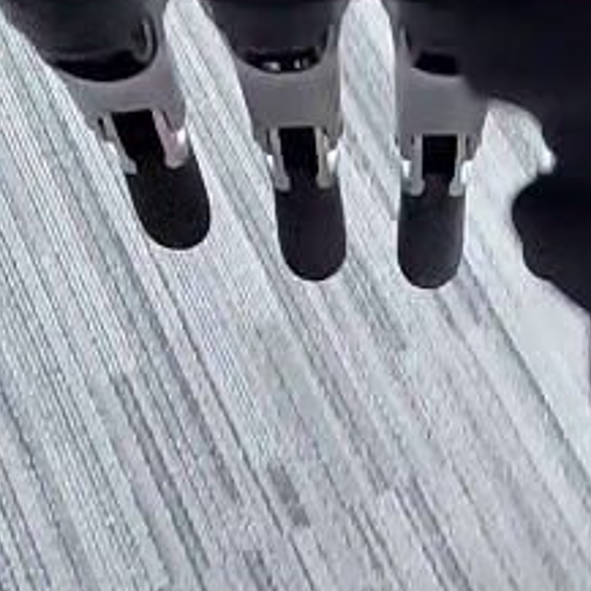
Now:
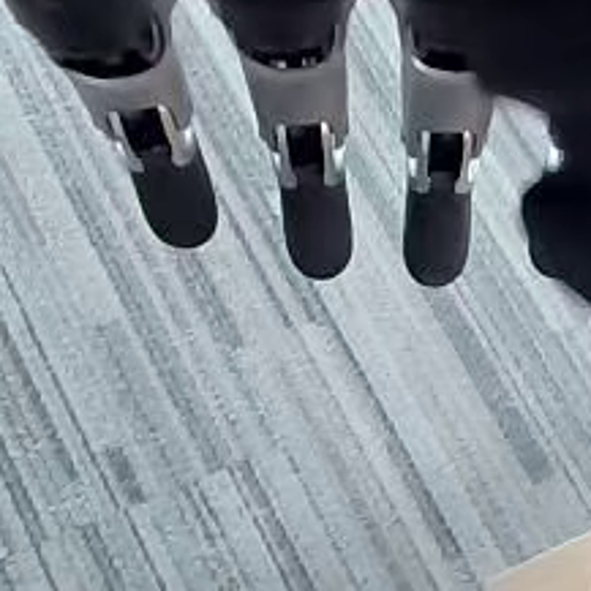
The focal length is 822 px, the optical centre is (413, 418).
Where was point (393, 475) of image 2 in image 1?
[571, 499]
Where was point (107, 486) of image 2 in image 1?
[270, 507]
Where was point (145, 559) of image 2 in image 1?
out of view
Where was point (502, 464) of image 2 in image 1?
out of view
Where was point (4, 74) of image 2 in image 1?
hidden
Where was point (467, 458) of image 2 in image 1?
out of view
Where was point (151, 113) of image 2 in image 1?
on the gripper
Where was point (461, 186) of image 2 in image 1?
on the gripper
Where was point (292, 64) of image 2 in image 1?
on the gripper
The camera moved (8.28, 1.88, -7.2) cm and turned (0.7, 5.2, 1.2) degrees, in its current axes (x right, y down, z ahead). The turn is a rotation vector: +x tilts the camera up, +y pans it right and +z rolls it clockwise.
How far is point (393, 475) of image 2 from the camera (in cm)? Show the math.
Same point in image 1: (571, 499)
Lens distortion: small
Without the rotation = (571, 499) rotated by (-0.7, -5.2, -1.2) degrees = (497, 506)
Shift in x = 497 - 393 = 104 px
Pixels from centre = 497 - 413 = 84 px
Depth = (focal length · move right - pixels from centre · move ahead) / shift = (822 · 8.28 - 84 · (-7.2)) / 104 = (6806.16 - (-604.8)) / 104 = 7410.96 / 104 = 71.3 cm
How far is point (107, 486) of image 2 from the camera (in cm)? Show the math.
Same point in image 1: (270, 507)
Lens distortion: small
Without the rotation = (270, 507) rotated by (-0.7, -5.2, -1.2) degrees = (193, 523)
Shift in x = 193 - 107 = 86 px
Pixels from centre = 193 - 413 = -220 px
Depth = (focal length · move right - pixels from centre · move ahead) / shift = (822 · 8.28 - (-220) · (-7.2)) / 86 = (6806.16 - 1584) / 86 = 5222.16 / 86 = 60.7 cm
